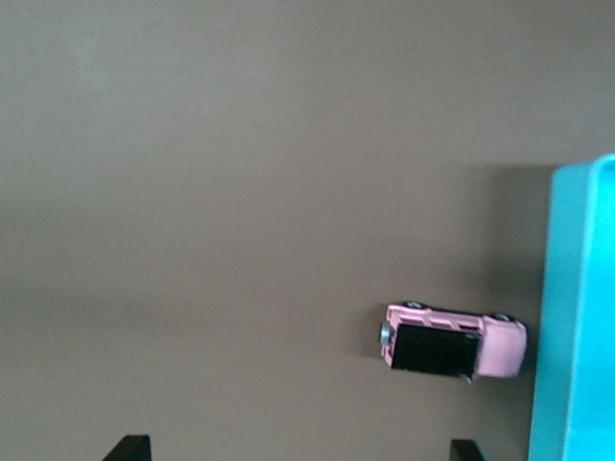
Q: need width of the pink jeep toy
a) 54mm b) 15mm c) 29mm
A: a) 54mm
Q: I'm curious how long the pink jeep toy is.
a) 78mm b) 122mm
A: b) 122mm
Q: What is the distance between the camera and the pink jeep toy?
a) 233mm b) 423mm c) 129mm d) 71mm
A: b) 423mm
